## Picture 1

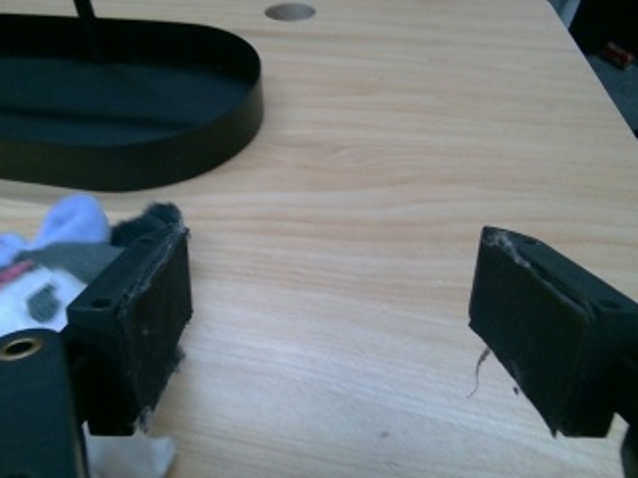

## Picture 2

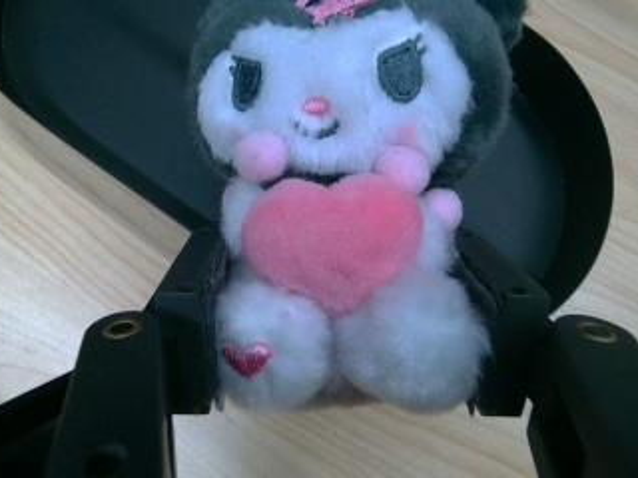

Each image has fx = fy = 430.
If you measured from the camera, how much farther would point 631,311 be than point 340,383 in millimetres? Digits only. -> 132
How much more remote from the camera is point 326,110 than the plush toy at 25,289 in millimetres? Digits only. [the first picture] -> 169
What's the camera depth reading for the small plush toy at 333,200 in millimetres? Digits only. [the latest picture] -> 67
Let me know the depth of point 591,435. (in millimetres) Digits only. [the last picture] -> 53
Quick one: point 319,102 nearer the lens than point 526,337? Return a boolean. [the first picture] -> false
